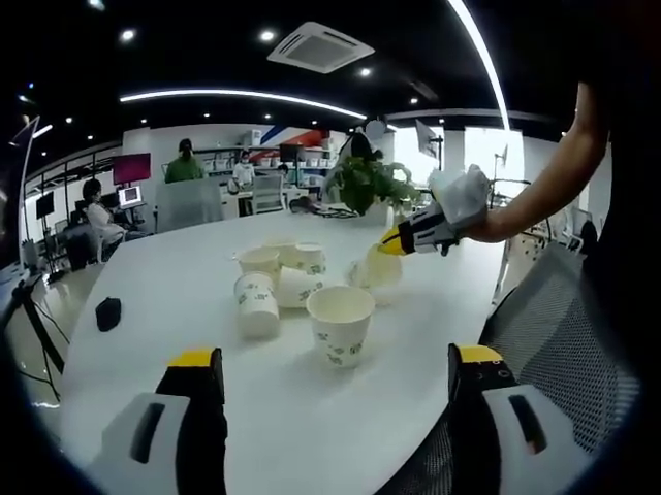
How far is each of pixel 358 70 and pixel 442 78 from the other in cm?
158.2

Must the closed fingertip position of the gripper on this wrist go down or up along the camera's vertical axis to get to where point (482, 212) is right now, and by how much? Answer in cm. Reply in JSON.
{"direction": "up", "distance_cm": 9.6}

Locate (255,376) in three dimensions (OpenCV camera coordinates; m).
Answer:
(-0.093, 0.152, 0.211)

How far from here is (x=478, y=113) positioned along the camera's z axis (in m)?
3.52

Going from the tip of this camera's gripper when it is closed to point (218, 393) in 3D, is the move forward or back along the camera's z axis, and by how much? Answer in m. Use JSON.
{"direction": "back", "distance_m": 0.060}

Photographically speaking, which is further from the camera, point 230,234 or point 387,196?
point 387,196

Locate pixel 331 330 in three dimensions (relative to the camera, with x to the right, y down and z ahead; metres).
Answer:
(-0.004, 0.081, 0.201)

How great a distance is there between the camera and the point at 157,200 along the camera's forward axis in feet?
3.25

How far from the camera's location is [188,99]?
2930 millimetres

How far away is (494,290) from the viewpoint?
382 millimetres

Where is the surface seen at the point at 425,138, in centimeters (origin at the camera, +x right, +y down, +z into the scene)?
(94.2, -113.2, 195.1)

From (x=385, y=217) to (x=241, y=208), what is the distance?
2.65 meters

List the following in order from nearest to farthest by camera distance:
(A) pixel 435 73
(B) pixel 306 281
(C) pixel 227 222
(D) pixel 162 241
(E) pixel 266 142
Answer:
(B) pixel 306 281 → (D) pixel 162 241 → (C) pixel 227 222 → (A) pixel 435 73 → (E) pixel 266 142

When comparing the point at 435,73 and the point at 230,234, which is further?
the point at 435,73

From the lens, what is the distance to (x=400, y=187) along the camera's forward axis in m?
0.84

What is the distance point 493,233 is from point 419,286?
0.20 m

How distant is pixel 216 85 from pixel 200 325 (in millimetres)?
4350

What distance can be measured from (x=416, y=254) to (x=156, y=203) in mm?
1414

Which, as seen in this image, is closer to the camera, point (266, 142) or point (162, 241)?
point (162, 241)

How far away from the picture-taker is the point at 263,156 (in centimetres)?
507.3

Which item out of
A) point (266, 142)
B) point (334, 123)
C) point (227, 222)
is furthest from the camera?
point (334, 123)

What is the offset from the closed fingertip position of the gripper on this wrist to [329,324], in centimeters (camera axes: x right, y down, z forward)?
(-0.2, 2.3, 7.4)

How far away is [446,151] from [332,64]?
412.2 centimetres

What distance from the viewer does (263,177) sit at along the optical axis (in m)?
2.84

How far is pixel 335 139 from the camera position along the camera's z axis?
598.9 cm

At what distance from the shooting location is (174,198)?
106.5cm

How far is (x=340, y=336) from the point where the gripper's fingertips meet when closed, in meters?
0.09
